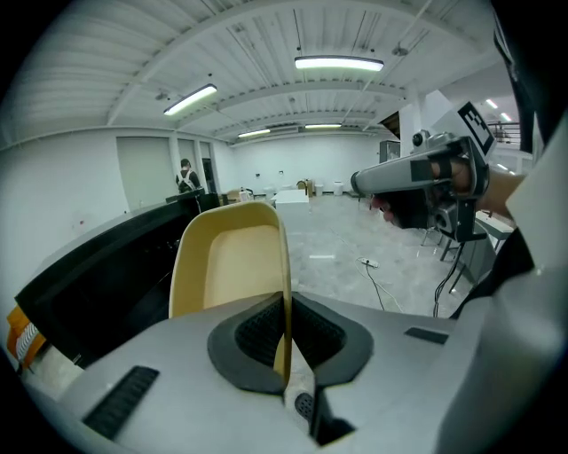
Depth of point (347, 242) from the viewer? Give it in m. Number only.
1.98
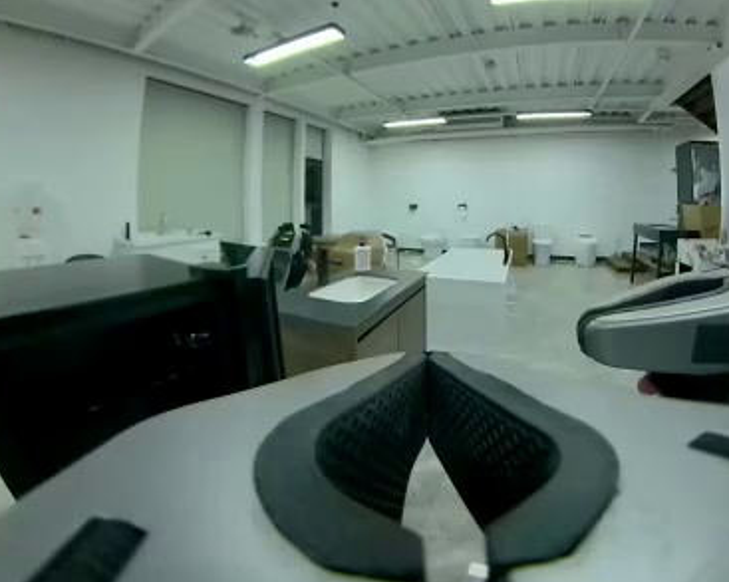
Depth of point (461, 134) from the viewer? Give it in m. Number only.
4.40
